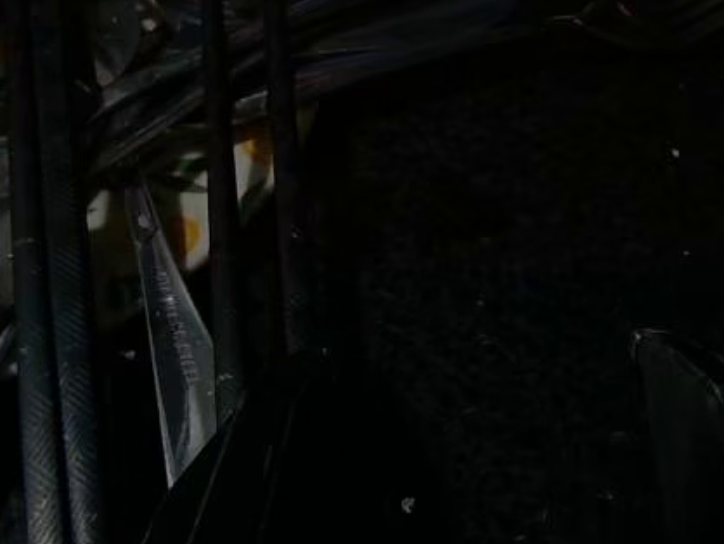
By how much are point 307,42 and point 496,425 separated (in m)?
0.106

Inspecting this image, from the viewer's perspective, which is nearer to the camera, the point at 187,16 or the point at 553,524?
the point at 553,524

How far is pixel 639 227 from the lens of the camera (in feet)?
0.516

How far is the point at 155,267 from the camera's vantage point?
14.1 centimetres

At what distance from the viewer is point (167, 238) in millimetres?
145

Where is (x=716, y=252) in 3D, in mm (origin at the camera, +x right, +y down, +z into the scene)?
(81, -5, 153)

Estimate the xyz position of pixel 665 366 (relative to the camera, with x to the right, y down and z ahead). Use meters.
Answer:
(0.045, 0.014, 0.100)

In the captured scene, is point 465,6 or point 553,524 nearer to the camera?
point 553,524

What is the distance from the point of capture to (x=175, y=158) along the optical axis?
157mm

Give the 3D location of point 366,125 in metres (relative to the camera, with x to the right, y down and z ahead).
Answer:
(0.001, -0.037, 0.174)

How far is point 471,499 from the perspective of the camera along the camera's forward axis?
0.421 ft

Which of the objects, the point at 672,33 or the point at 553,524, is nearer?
the point at 553,524

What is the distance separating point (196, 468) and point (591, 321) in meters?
0.095

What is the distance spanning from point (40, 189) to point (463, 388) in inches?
3.55

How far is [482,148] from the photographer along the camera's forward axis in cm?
17.1

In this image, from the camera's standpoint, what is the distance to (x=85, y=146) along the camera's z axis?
0.152 metres

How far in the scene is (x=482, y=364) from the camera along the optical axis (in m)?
0.141

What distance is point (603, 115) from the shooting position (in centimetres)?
17.4

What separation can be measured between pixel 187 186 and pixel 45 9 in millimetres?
56

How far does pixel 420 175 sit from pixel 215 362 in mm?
69

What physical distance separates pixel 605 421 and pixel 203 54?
123mm
